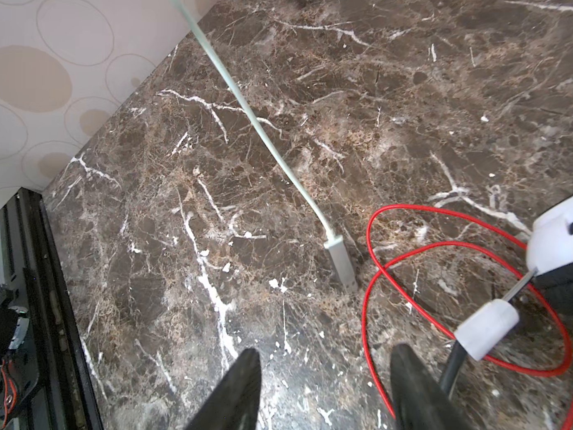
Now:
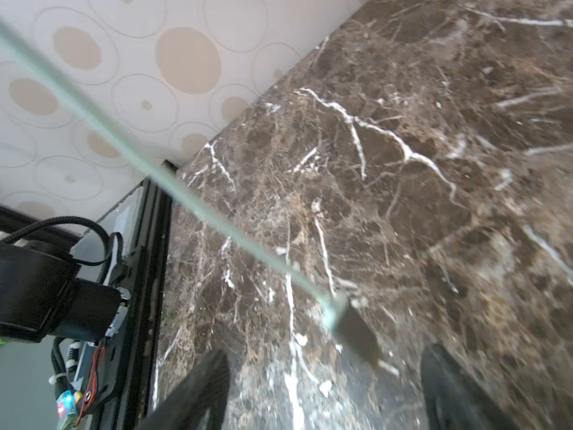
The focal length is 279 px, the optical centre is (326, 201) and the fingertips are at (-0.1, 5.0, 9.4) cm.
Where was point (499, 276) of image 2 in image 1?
[306, 167]
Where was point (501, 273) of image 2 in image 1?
[307, 165]
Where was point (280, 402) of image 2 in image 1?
[199, 293]
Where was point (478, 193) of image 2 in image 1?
[292, 130]
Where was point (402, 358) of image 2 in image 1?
[267, 227]
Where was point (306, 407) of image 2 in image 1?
[220, 286]
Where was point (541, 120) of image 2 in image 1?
[317, 83]
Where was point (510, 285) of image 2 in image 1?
[311, 169]
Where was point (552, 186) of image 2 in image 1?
[324, 116]
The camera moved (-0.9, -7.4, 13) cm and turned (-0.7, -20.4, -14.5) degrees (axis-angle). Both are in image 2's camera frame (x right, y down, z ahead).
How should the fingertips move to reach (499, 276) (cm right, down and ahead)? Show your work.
Match in image 1: (306, 167)
Lens distortion: small, but non-square pixels can throw off triangulation
Estimated depth ≈ 17.3 cm
Right of the camera ≈ 10.8 cm
Down from the camera ≈ 4.3 cm
From the fingertips = (right, down, depth) − fingertips = (10.8, 4.3, 17.3) − (-0.1, 5.0, 9.4) = (10.9, -0.7, 7.9) cm
Between the fingers? no
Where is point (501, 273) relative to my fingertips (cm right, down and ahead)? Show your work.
Match in image 1: (307, 165)
Lens distortion: small, but non-square pixels can throw off triangulation
Estimated depth ≈ 17.4 cm
Right of the camera ≈ 10.9 cm
Down from the camera ≈ 4.2 cm
From the fingertips = (right, down, depth) − fingertips = (10.9, 4.2, 17.4) − (-0.1, 5.0, 9.4) = (11.0, -0.8, 8.0) cm
Between the fingers? no
